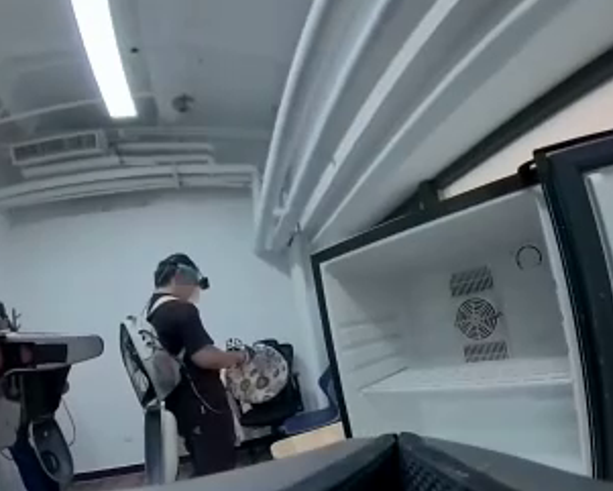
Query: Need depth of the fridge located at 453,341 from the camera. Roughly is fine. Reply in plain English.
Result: Looking through the camera, the fridge located at 453,341 is about 0.5 meters away.
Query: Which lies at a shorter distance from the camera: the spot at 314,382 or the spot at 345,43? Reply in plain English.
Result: Of the spot at 345,43 and the spot at 314,382, the one nearer the lens is the spot at 345,43.
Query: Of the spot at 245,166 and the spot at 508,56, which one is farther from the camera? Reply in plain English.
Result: Comparing the spot at 245,166 and the spot at 508,56, the more distant object is the spot at 245,166.
